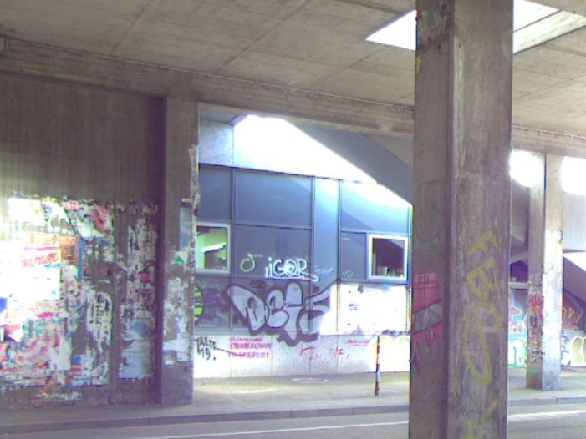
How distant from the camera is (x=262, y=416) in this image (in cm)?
1156

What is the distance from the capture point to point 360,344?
17.8 m

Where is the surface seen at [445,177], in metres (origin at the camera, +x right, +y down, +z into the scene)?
(0.97, -0.27, 5.21)

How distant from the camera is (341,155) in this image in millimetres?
16317

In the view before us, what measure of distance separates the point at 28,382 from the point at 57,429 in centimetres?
188

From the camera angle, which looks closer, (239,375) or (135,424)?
(135,424)

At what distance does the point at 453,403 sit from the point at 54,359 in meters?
8.50

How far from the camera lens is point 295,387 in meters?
14.1

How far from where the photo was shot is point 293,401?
12384 mm

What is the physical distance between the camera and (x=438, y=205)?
5196mm

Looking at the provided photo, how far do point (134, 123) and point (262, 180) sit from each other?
471 centimetres

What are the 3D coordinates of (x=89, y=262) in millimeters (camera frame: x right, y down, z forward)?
(-2867, 625, 12643)

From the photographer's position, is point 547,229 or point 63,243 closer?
point 63,243

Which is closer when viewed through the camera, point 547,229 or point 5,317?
point 5,317

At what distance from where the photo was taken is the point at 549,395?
548 inches

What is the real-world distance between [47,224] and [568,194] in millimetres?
9865

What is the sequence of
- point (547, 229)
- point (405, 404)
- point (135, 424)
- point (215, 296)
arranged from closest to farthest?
point (405, 404)
point (135, 424)
point (547, 229)
point (215, 296)

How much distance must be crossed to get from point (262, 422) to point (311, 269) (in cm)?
688

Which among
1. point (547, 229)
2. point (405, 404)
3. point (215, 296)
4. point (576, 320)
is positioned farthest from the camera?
point (576, 320)

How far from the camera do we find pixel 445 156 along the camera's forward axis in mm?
5183

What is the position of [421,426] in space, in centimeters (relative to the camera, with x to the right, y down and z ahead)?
(82, 127, 514)

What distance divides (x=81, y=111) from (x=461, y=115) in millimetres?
8587

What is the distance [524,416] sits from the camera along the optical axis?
10905 millimetres
